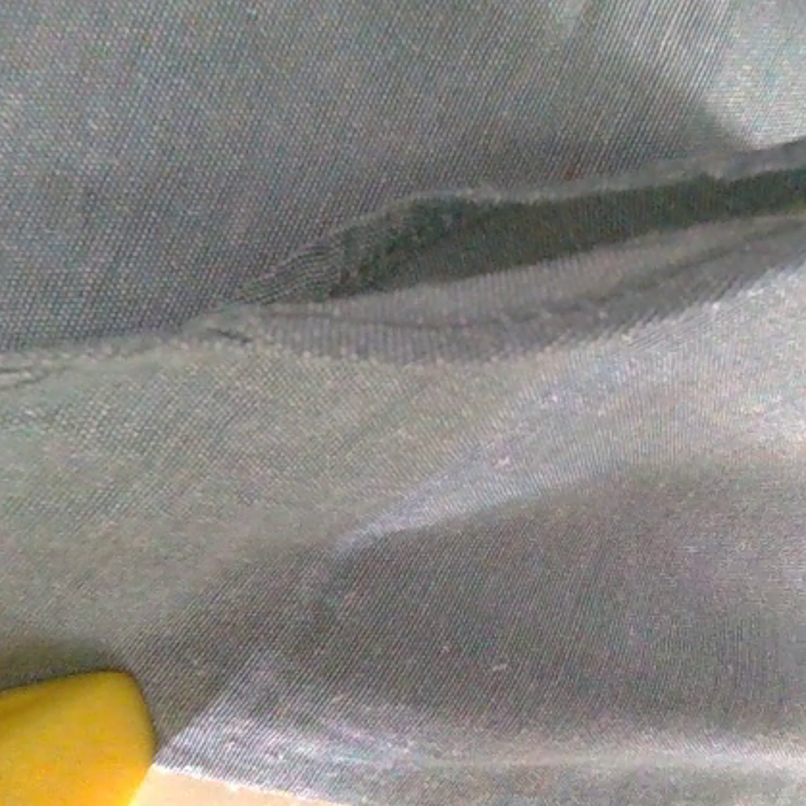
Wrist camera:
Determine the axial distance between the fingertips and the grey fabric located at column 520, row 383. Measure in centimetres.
0.6 centimetres
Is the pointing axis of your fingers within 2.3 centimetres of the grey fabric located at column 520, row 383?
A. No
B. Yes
A. No
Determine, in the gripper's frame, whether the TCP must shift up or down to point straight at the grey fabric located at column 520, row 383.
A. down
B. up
B. up
